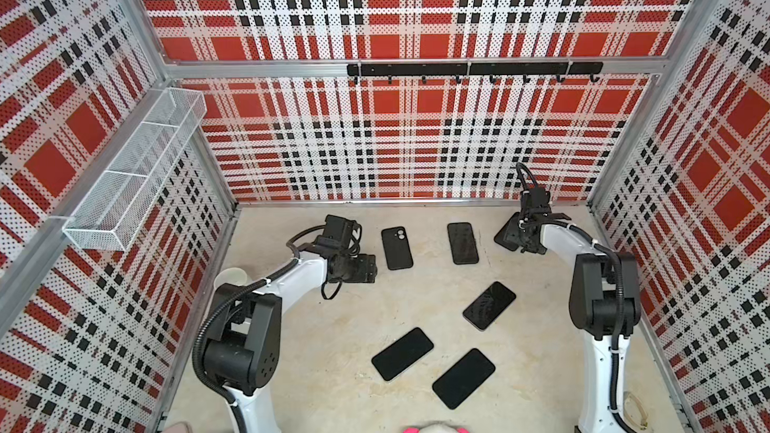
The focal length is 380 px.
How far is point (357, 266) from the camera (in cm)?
88.1
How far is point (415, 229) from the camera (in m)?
1.17
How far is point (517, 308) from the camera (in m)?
1.00
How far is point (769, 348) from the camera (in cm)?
69.0
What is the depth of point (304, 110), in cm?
102.6
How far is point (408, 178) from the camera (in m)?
1.24
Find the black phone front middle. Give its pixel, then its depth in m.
(415, 344), 0.930 m
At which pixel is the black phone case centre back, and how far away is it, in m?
(398, 254), 1.100 m
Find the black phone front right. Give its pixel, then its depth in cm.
(472, 368), 89.5 cm
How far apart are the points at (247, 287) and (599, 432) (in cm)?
62.0
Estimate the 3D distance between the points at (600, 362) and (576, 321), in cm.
7.3
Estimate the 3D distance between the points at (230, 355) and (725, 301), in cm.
93.0
